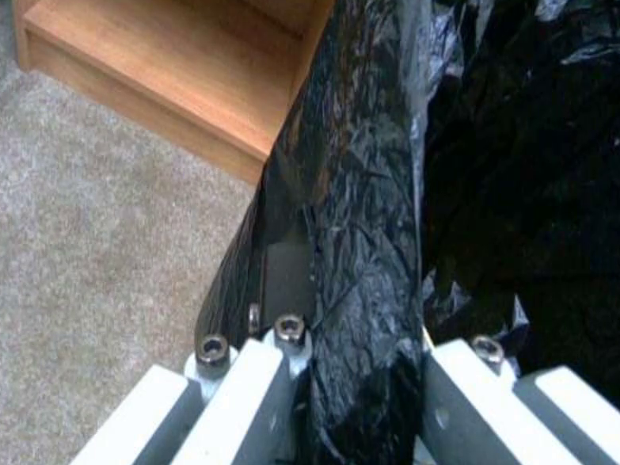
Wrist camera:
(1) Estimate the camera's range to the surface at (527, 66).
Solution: 7.2 inches.
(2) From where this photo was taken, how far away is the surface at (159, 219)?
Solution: 20.5 inches.
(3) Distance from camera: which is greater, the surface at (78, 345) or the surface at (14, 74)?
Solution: The surface at (14, 74).
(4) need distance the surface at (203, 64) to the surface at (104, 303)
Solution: 12.5 inches.
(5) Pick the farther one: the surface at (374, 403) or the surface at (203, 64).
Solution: The surface at (203, 64).
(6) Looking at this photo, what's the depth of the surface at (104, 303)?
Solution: 17.2 inches.
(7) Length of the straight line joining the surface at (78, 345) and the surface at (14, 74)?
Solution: 12.9 inches.
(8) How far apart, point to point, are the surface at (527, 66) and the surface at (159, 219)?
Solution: 18.0 inches.
